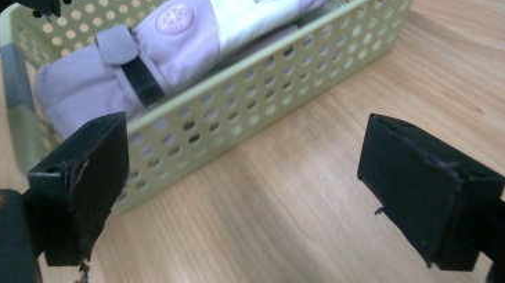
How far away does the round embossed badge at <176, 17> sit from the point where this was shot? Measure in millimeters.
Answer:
225 mm.
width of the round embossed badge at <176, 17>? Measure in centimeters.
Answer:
2.8 cm.
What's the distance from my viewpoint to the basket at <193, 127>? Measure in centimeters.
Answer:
18.3 cm.
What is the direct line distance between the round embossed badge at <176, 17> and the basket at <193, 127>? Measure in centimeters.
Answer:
9.3 cm.
